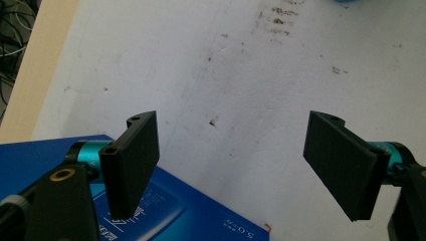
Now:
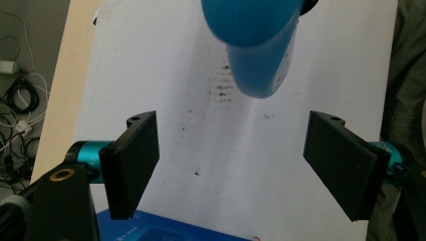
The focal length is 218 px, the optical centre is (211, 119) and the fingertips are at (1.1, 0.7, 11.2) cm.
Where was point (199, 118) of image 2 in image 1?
[235, 50]
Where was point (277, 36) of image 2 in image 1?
out of view
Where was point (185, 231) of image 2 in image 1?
[178, 191]
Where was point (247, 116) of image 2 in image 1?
[306, 63]
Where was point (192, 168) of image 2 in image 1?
[208, 114]
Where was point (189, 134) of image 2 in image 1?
[215, 67]
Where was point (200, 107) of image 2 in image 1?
[241, 34]
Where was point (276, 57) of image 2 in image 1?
out of view
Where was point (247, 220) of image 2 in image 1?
[263, 201]
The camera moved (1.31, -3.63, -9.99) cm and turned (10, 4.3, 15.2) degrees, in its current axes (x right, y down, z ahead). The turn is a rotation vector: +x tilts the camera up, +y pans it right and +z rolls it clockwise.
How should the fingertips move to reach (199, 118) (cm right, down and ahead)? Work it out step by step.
Match in image 1: (235, 50)
Lens distortion: small
With the camera's turn undone = (235, 50) rotated by (-10, -4.3, -15.2) degrees = (205, 88)
Shift in y = 88 - 118 = -30 px
Pixels from centre = 88 - 119 = -31 px
Depth = (focal length * move down - pixels from centre * move ahead) / shift = (218 * (-3.63) - (-31) * (-9.99)) / (-30) = (-791.34 - 309.69) / (-30) = -1101.03 / (-30) = 36.7 cm
Right of the camera = (x - centre x) * depth / focal length = (199 - 211) * 36.7 / 218 = -2.0 cm
Down from the camera = (y - centre y) * depth / focal length = (118 - 119) * 36.7 / 218 = -0.2 cm
Offset = (right, down, depth) - fingertips = (-2.0, -0.2, 36.7) - (1.1, 0.7, 11.2) = (-3.1, -0.9, 25.5) cm
Between the fingers? no
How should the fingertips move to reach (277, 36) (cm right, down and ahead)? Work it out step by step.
Match in image 1: out of view, so can't triangulate
Depth: about 10.3 cm
Right of the camera = (x - centre x) * depth / focal length = (277 - 211) * 10.3 / 218 = 3.1 cm
Down from the camera = (y - centre y) * depth / focal length = (36 - 119) * 10.3 / 218 = -3.9 cm
Offset = (right, down, depth) - fingertips = (3.1, -3.9, 10.3) - (1.1, 0.7, 11.2) = (2.0, -4.6, -0.9) cm
Between the fingers? no
